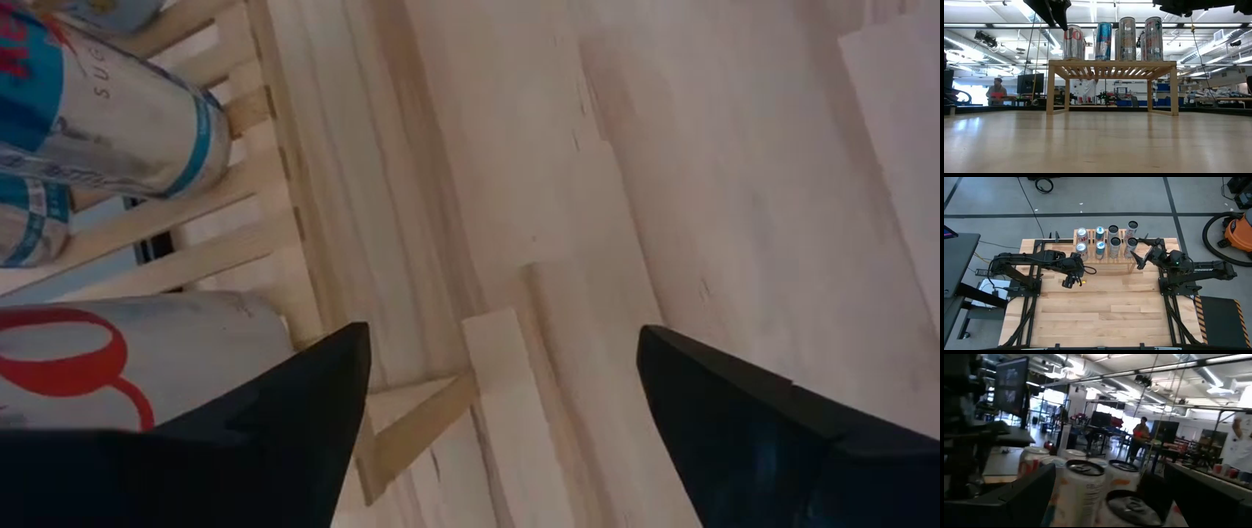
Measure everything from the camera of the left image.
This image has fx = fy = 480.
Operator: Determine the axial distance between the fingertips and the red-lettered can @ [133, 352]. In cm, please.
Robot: Approx. 1.4 cm
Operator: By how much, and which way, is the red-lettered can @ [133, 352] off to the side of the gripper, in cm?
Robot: Left 10.1 cm
